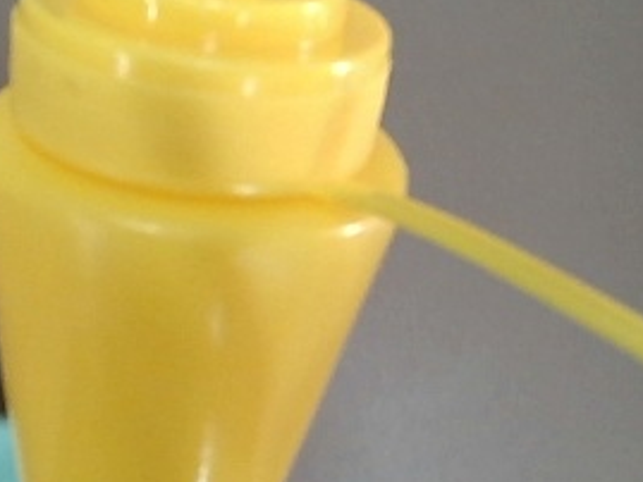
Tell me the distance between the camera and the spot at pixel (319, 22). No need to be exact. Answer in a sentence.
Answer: The z-distance from the camera to the spot at pixel (319, 22) is 20 cm.
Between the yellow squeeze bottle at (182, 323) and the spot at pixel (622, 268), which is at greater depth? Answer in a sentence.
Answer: Of the two, the yellow squeeze bottle at (182, 323) and the spot at pixel (622, 268), the farther is the spot at pixel (622, 268).
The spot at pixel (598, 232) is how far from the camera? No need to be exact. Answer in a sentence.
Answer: The camera is separated from the spot at pixel (598, 232) by 31 cm.
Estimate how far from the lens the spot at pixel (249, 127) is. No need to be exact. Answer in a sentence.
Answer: As far as I can tell, the spot at pixel (249, 127) is 9 cm from the camera.
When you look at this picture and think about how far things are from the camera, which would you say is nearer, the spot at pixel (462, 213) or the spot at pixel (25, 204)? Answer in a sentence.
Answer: Depth-wise, of the spot at pixel (462, 213) and the spot at pixel (25, 204), the nearer is the spot at pixel (25, 204).
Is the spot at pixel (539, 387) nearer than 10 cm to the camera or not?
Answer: no
